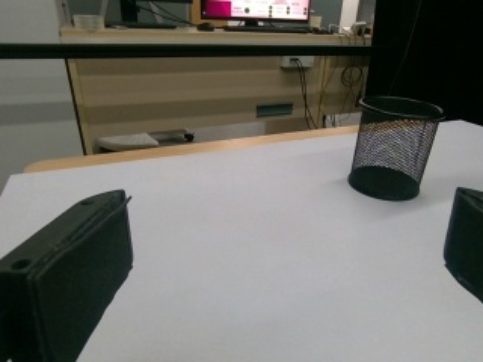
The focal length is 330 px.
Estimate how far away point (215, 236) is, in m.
0.295
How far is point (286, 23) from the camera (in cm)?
183.9
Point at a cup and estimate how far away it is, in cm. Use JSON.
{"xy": [399, 119], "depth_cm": 32.4}
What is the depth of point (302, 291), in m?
0.237
